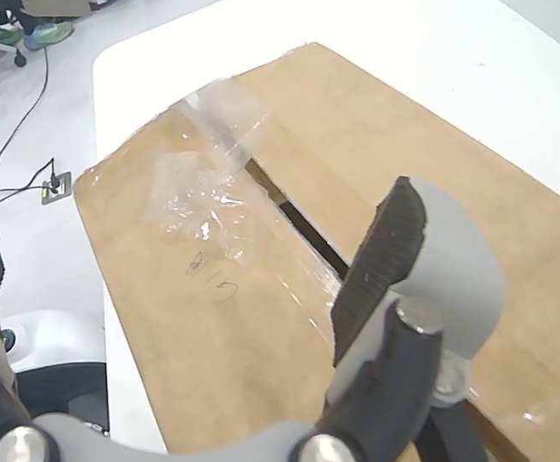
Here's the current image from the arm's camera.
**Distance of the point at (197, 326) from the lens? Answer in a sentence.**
Judging by eye, the point at (197, 326) is 23.0 centimetres from the camera.

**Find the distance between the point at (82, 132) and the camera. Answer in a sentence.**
The point at (82, 132) has a depth from the camera of 145.0 centimetres.

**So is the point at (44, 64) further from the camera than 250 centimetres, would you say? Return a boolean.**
False

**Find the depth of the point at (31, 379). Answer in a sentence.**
The distance from the camera to the point at (31, 379) is 67.5 centimetres.

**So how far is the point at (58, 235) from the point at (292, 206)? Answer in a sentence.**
The point at (58, 235) and the point at (292, 206) sit about 119.4 centimetres from each other.

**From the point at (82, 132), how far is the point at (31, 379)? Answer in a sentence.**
Between the point at (82, 132) and the point at (31, 379), the distance is 106.6 centimetres.

